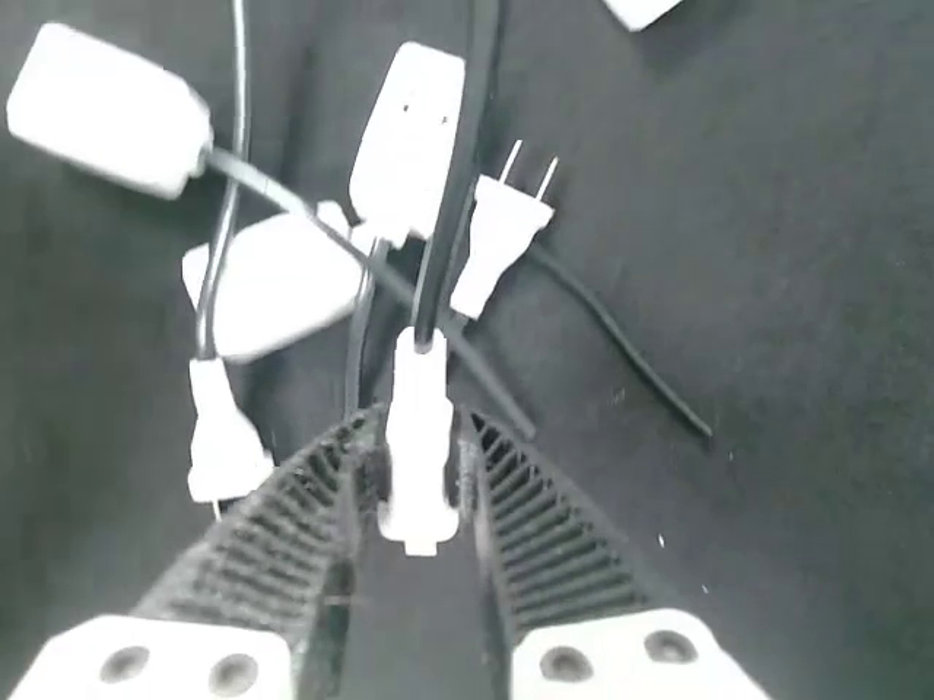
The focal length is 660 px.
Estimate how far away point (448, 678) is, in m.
0.204
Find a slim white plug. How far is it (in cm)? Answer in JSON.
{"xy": [419, 498], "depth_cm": 12.9}
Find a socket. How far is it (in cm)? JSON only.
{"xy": [410, 120], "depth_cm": 18.6}
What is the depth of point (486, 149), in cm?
20.5
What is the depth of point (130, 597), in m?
0.197
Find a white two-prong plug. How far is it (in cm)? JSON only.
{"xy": [499, 235], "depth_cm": 19.0}
